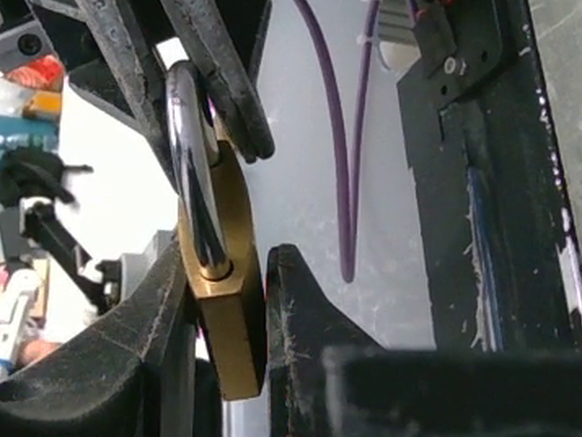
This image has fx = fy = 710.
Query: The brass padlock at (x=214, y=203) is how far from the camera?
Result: 11.4 cm
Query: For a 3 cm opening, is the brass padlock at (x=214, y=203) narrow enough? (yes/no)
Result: yes
